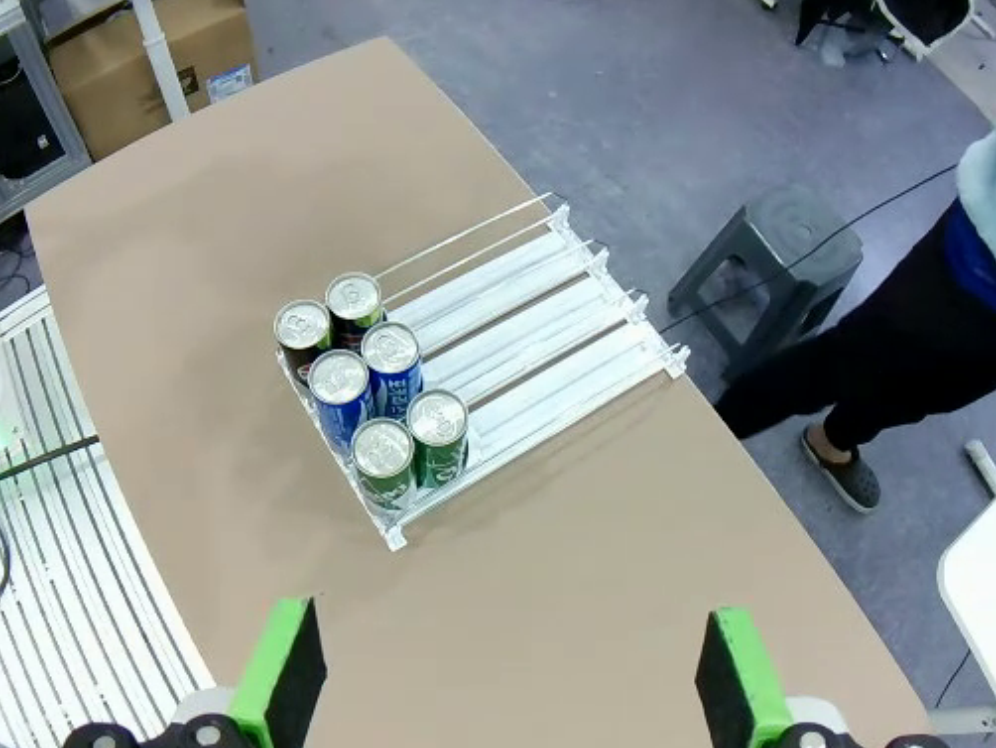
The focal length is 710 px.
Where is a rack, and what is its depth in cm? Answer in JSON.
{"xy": [528, 334], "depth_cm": 78.3}
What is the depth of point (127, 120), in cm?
178.2
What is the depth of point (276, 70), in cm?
208.5
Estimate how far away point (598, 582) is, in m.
0.687
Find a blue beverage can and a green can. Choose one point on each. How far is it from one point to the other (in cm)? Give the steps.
Blue beverage can: at (391, 354), depth ≈ 61.0 cm
Green can: at (435, 413), depth ≈ 59.2 cm
Offset across the image ≈ 6.5 cm
Depth offset = 61.0 − 59.2 = 1.8 cm
Straight-line distance = √(offset across the image² + depth offset²) = √(6.5² + 1.8²) = 6.7 cm
